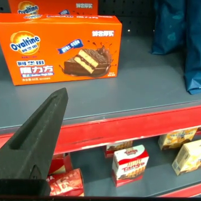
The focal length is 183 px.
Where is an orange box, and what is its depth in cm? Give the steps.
Location: (57, 47)
Endpoints: (1, 49), (119, 49)
Size in the image = 119 − 1 = 118 px
Real size ≈ 17.5 cm
Depth = focal length × real size ÷ size in the image = 183 × 17.5 ÷ 118 = 27.1 cm
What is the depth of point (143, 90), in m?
0.33
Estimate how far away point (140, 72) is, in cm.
37.0
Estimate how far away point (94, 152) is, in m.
0.67
